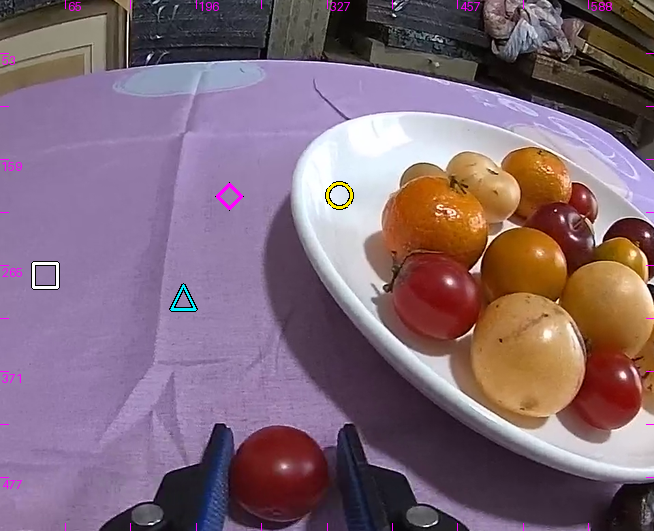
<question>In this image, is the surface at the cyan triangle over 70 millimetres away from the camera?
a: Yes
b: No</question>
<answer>a: Yes</answer>
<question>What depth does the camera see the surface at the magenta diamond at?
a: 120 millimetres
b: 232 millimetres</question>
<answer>b: 232 millimetres</answer>
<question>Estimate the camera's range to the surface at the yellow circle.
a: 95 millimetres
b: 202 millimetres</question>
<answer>b: 202 millimetres</answer>
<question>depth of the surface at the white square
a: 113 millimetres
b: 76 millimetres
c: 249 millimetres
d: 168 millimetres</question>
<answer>d: 168 millimetres</answer>
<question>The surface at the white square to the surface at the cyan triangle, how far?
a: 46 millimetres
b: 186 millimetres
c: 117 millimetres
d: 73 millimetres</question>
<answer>d: 73 millimetres</answer>
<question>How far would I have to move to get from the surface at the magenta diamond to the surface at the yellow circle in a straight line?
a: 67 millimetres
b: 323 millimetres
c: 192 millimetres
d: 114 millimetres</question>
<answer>a: 67 millimetres</answer>
